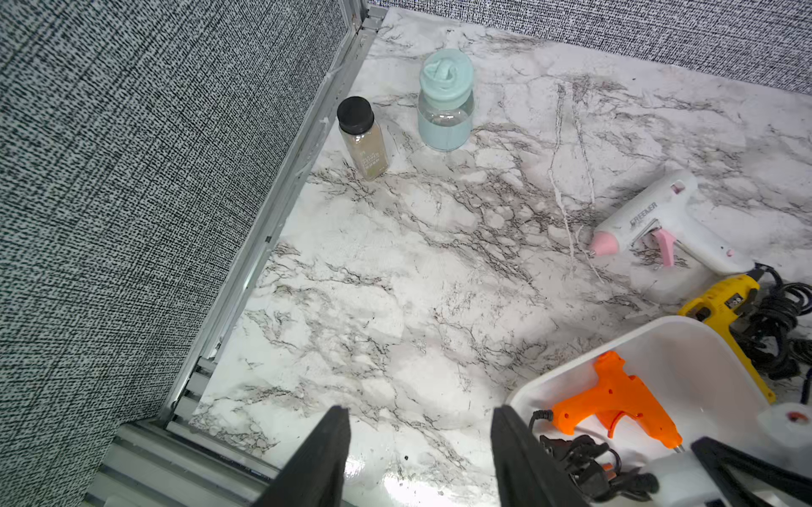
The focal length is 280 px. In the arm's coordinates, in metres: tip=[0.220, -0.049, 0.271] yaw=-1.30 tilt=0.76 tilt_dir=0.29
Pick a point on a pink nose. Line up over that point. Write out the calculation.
Pink nose: pixel (604, 245)
Where the gripper would land: (418, 369)
Gap right in the image ≈ 0.231 m
Gap up in the image ≈ 0.135 m
Image right, in the arm's axes = (cos(yaw), sin(yaw)) = (cos(-1.30), sin(-1.30)) = (0.267, -0.964)
Image up, in the arm's axes = (-sin(yaw), cos(yaw)) = (0.964, 0.267)
Move = gap right × image right + gap up × image up = 0.231 × (0.267, -0.964) + 0.135 × (0.964, 0.267) = (0.192, -0.187) m
Goal = tip + move = (0.220, -0.049) + (0.192, -0.187) = (0.412, -0.236) m
Distance to move = √(0.192² + (-0.187)²) = 0.268 m
Lined up to begin with (within 0.02 m)? 0.268 ≥ 0.02, so no
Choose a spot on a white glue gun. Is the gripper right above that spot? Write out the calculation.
White glue gun: pixel (655, 213)
Where the gripper would land: (418, 369)
Gap right in the image ≈ 0.296 m
Gap up in the image ≈ 0.171 m
Image right, in the arm's axes = (cos(yaw), sin(yaw)) = (cos(-1.30), sin(-1.30)) = (0.267, -0.964)
Image up, in the arm's axes = (-sin(yaw), cos(yaw)) = (0.964, 0.267)
Move = gap right × image right + gap up × image up = 0.296 × (0.267, -0.964) + 0.171 × (0.964, 0.267) = (0.244, -0.240) m
Goal = tip + move = (0.220, -0.049) + (0.244, -0.240) = (0.464, -0.289) m
Distance to move = √(0.244² + (-0.240)²) = 0.342 m
Lined up (within 0.02 m)? 0.342 ≥ 0.02, so no
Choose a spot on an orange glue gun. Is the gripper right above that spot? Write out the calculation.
Orange glue gun: pixel (621, 396)
Where the gripper would land: (418, 369)
Gap right in the image ≈ 0.220 m
Gap up in the image ≈ -0.026 m
Image right, in the arm's axes = (cos(yaw), sin(yaw)) = (cos(-1.30), sin(-1.30)) = (0.267, -0.964)
Image up, in the arm's axes = (-sin(yaw), cos(yaw)) = (0.964, 0.267)
Move = gap right × image right + gap up × image up = 0.220 × (0.267, -0.964) + (-0.026) × (0.964, 0.267) = (0.034, -0.219) m
Goal = tip + move = (0.220, -0.049) + (0.034, -0.219) = (0.254, -0.268) m
Distance to move = √(0.034² + (-0.219)²) = 0.222 m
Lined up (within 0.02 m)? 0.222 ≥ 0.02, so no
